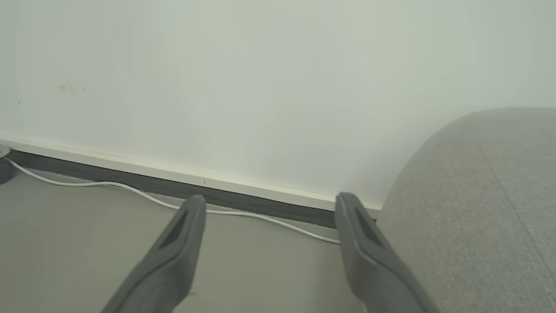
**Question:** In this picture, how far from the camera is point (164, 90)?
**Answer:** 54.5 centimeters or so.

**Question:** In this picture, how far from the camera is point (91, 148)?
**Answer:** 65.9 centimeters or so.

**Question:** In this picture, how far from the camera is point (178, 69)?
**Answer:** 51.7 centimeters or so.

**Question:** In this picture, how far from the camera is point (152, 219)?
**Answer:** 61.7 centimeters or so.

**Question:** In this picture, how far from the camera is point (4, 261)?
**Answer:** 51.0 centimeters or so.

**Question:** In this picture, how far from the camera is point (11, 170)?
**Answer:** 68.5 centimeters or so.

